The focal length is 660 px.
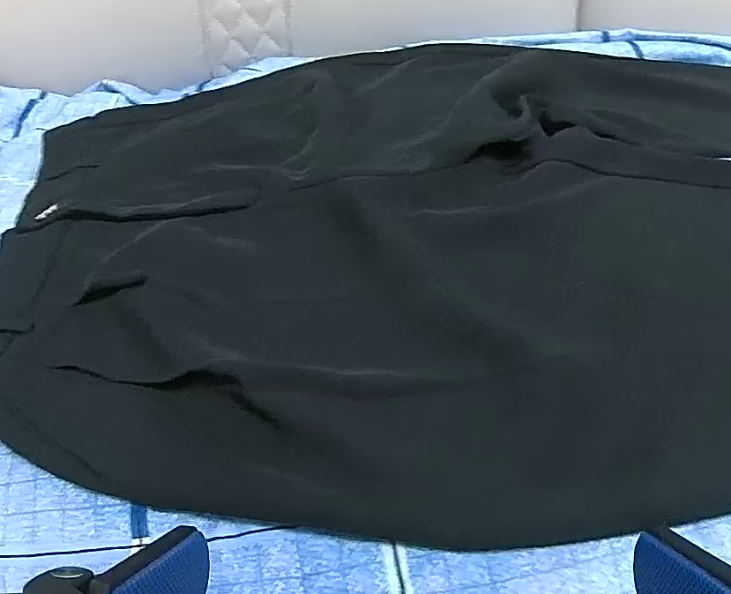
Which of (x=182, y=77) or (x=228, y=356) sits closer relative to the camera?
(x=228, y=356)

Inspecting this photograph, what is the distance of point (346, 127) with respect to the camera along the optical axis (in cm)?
42.2

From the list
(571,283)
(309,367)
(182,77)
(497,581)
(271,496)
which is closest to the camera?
(497,581)

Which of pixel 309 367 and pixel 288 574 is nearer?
pixel 288 574

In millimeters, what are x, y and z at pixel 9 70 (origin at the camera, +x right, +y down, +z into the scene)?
(-381, -248, 599)

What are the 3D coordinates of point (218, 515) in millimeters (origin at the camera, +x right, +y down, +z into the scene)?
(-59, 84, 244)

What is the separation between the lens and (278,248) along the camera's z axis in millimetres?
333

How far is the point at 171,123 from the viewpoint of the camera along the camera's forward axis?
486 millimetres

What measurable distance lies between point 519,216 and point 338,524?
183mm

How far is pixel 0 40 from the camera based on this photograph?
58.8cm

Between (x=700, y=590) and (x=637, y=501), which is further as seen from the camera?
(x=637, y=501)

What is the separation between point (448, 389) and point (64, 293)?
209 millimetres

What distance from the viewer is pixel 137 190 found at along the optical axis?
0.402 metres

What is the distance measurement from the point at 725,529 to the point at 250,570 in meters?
0.191

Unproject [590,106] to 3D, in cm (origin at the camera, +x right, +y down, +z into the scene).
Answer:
(15.5, -13.8, 43.2)

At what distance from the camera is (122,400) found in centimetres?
27.8

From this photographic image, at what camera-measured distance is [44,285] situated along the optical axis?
0.335m

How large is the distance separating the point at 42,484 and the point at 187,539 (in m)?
0.174

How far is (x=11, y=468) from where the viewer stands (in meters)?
0.268

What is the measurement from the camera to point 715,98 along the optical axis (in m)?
0.458

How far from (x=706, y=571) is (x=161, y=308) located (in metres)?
0.265

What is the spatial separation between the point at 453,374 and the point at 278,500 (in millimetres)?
90

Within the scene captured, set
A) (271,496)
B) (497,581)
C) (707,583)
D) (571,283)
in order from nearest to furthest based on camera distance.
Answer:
(707,583) → (497,581) → (271,496) → (571,283)
